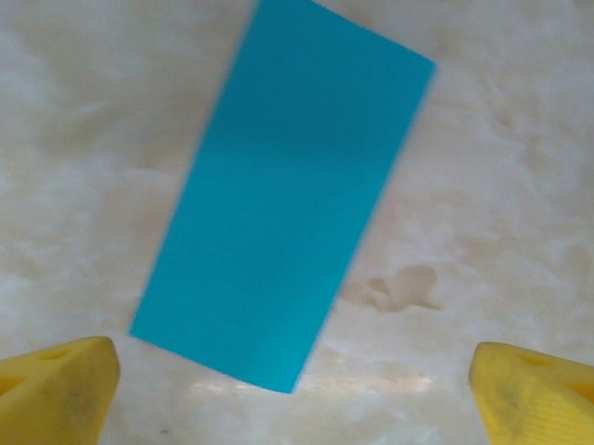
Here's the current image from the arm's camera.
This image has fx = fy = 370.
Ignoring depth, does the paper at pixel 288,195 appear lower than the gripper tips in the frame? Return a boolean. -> False.
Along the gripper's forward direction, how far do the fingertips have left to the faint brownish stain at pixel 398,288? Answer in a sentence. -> It's 101 mm.
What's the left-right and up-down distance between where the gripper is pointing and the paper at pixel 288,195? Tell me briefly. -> Approximately 3 mm to the left and 1 mm up.
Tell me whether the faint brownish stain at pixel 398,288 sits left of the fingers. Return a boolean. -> False
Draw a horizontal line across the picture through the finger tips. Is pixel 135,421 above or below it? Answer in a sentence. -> Pixel 135,421 appears below the finger tips in the picture.
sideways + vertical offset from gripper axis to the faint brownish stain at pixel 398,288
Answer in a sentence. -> The sideways and vertical offset from the gripper's axis to the faint brownish stain at pixel 398,288 is 59 mm to the right and 51 mm down.
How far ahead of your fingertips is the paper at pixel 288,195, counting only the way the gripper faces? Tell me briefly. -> 112 mm from the fingertips.
